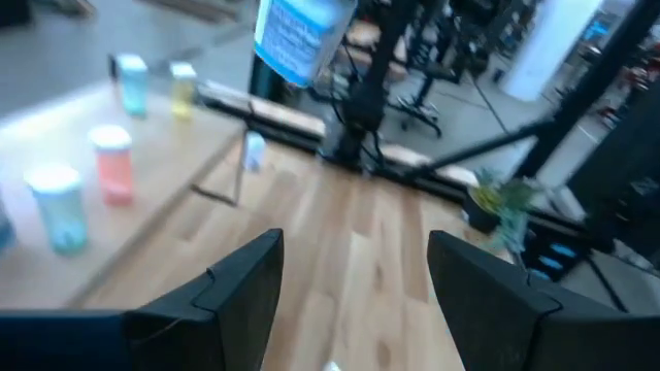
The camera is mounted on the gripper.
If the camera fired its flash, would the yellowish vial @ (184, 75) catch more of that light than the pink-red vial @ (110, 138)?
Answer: no
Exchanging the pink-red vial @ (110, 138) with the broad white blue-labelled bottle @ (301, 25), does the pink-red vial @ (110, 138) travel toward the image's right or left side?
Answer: right
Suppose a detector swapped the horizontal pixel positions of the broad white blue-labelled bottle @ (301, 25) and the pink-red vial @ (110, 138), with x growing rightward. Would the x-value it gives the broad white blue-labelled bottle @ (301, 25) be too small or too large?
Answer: too small
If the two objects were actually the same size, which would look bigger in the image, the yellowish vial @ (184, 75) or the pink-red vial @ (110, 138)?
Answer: the pink-red vial
